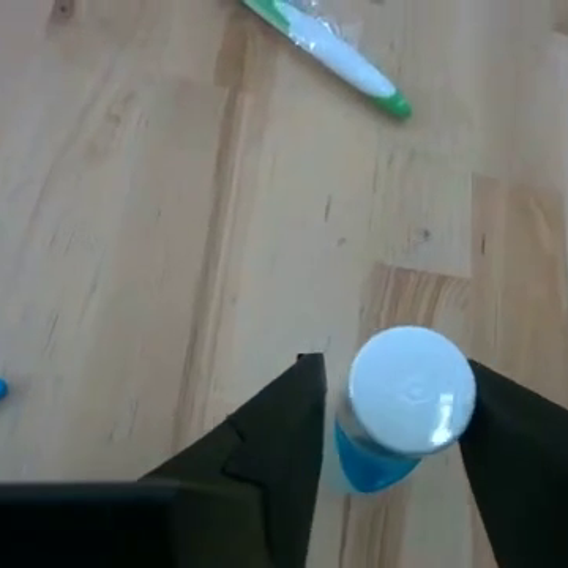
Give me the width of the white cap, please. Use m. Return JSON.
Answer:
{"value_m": 0.022}
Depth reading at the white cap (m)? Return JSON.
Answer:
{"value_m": 0.088}
